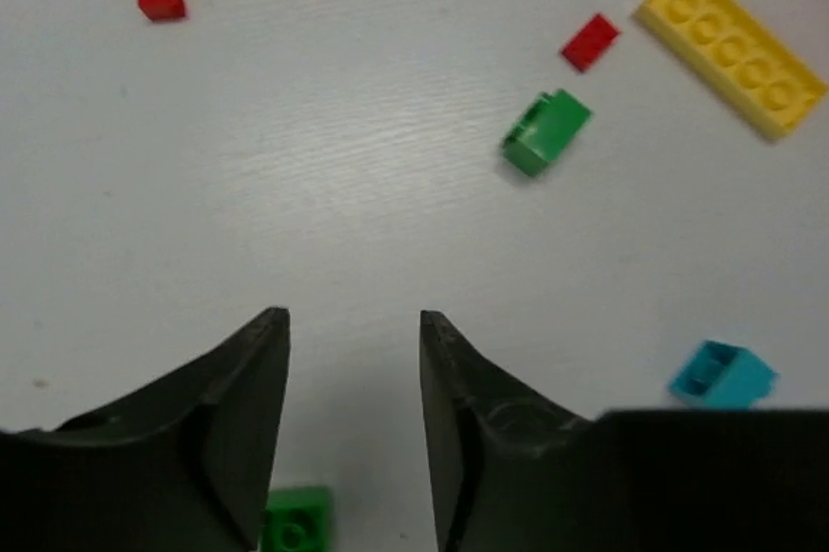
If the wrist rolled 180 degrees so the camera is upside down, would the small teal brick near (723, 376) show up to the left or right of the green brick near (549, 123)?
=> Left
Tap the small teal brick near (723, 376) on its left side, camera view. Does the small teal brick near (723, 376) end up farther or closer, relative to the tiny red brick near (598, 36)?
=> Farther
